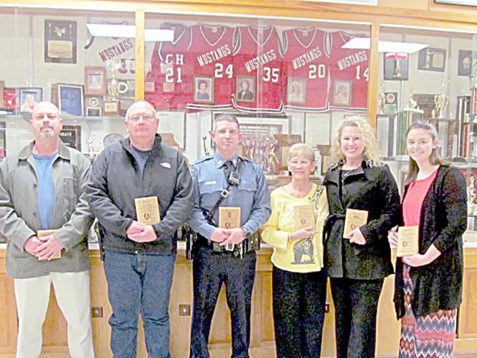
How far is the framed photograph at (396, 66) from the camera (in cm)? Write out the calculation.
Endpoints: (396, 53), (396, 80)
Actual span ≈ 20.0 cm
Span in pixels = 80 − 53 = 27 px
Focal length ≈ 500 px
Depth = focal length × actual span ÷ span in pixels = 500 × 20.0 ÷ 27 = 370.4 cm
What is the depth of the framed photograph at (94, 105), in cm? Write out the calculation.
Endpoints: (93, 95), (93, 116)
Actual span ≈ 14.3 cm
Span in pixels = 116 − 95 = 21 px
Depth = focal length × actual span ÷ span in pixels = 500 × 14.3 ÷ 21 = 340.5 cm
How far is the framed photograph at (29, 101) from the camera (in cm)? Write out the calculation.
Endpoints: (29, 87), (29, 113)
Actual span ≈ 17.5 cm
Span in pixels = 113 − 87 = 26 px
Depth = focal length × actual span ÷ span in pixels = 500 × 17.5 ÷ 26 = 336.5 cm
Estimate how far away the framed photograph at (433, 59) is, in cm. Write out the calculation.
Endpoints: (418, 59), (446, 59)
Actual span ≈ 20.5 cm
Span in pixels = 446 − 418 = 28 px
Depth = focal length × actual span ÷ span in pixels = 500 × 20.5 ÷ 28 = 366.1 cm
